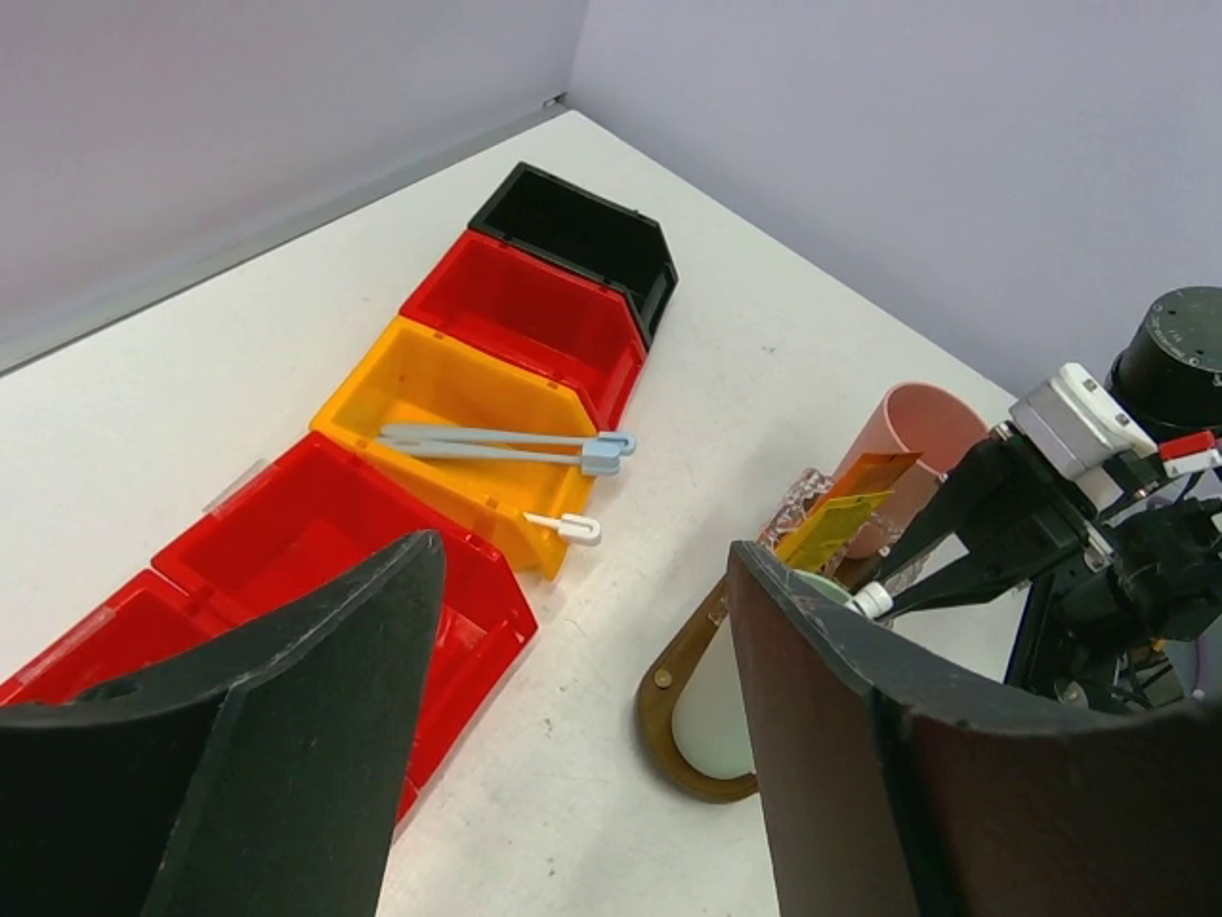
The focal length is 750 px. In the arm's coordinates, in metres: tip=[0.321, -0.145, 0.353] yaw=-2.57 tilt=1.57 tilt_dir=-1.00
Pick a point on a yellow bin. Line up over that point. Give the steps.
Yellow bin: at (422, 377)
Spot straight below the gripper: (427, 880)
Gap right in the picture ~ -0.060 m
Gap up in the picture ~ 0.324 m
Picture right, in the arm's axes = (cos(yaw), sin(yaw)) = (cos(-2.57), sin(-2.57)) = (-0.841, -0.541)
Picture up, in the arm's axes = (-sin(yaw), cos(yaw)) = (0.541, -0.841)
Move = gap right * picture right + gap up * picture up = -0.060 * (-0.841, -0.541) + 0.324 * (0.541, -0.841) = (0.226, -0.240) m
Goal = tip + move = (0.321, -0.145) + (0.226, -0.240) = (0.547, -0.385) m
Distance to move = sqrt(0.226**2 + (-0.240)**2) = 0.330 m
Lined up before moving (within 0.02 m)? 0.330 >= 0.02, so no
